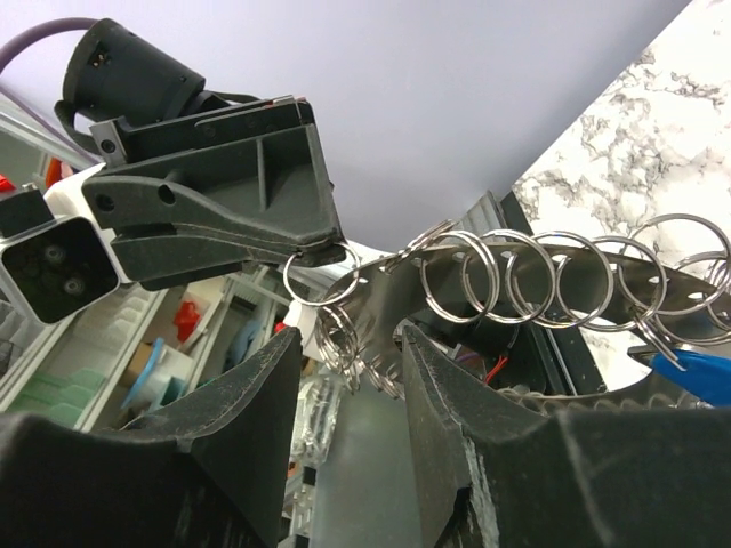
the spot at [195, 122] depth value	20.1 cm
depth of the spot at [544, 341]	48.2 cm
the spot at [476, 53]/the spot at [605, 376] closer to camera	the spot at [605, 376]
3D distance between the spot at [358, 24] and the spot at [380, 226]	31.7 cm
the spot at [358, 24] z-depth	58.2 cm
